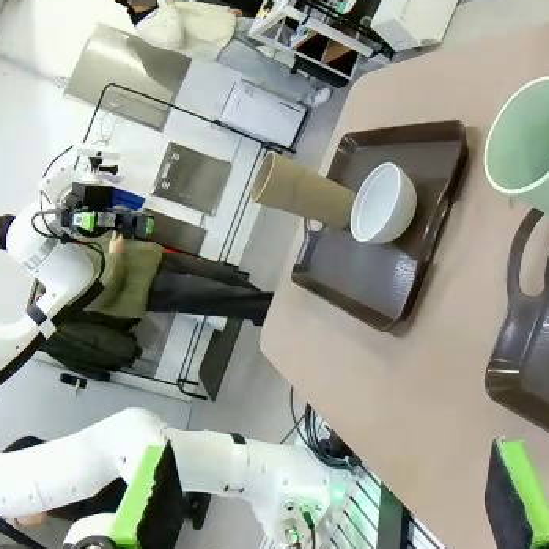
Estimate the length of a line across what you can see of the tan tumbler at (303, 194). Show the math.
Real size ≈ 7.4 cm
Opposite edges: (297, 214), (312, 170)
Size in pixels = sqrt((312 - 297)^2 + (214 - 170)^2) = 46 px
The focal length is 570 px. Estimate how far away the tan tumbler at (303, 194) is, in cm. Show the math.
Depth = focal length * real size / size in pixels = 570 * 7.4 / 46 = 91.7 cm
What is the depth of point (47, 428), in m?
4.543
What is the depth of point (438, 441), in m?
0.585
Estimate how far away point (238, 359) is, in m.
4.146
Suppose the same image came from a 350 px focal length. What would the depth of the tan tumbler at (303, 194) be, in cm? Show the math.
Depth = focal length * real size / size in pixels = 350 * 7.4 / 46 = 56.3 cm
